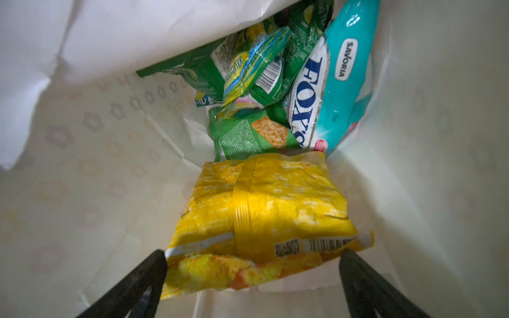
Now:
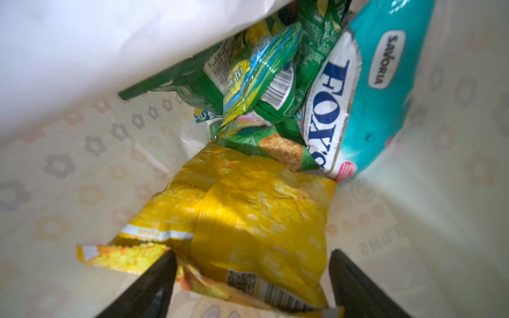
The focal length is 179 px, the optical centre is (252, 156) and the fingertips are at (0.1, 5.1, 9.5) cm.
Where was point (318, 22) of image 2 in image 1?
[304, 27]
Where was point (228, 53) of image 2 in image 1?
[231, 45]
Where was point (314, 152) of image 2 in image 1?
[295, 132]
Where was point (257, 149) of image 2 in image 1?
[250, 129]
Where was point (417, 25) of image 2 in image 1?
[366, 36]
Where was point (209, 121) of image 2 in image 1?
[208, 106]
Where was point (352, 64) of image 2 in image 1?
[324, 60]
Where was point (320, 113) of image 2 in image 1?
[301, 98]
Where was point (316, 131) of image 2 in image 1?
[298, 113]
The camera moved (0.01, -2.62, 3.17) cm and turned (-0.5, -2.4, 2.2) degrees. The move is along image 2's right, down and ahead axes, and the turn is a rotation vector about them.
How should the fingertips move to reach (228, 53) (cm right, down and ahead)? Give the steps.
Same point in image 1: (231, 45)
Lens distortion: small, but non-square pixels can throw off triangulation
Depth by eye: about 14.9 cm
Right of the camera: about -2.0 cm
Down from the camera: about -8.0 cm
Offset = (right, down, depth) - fingertips = (-2.0, -8.0, 14.9) - (0.1, 5.1, 9.5) = (-2.1, -13.1, 5.4) cm
Would closing now pinch that exact spot? no
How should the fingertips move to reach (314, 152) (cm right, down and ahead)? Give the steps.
Same point in image 1: (295, 132)
Lens distortion: small, but non-square pixels can throw off triangulation
Depth by eye: about 15.2 cm
Right of the camera = (x - centre x) * depth / focal length = (314 - 252) * 15.2 / 179 = 5.3 cm
Down from the camera = (y - centre y) * depth / focal length = (152 - 156) * 15.2 / 179 = -0.3 cm
Offset = (right, down, depth) - fingertips = (5.3, -0.3, 15.2) - (0.1, 5.1, 9.5) = (5.2, -5.4, 5.7) cm
Would closing now pinch that exact spot? no
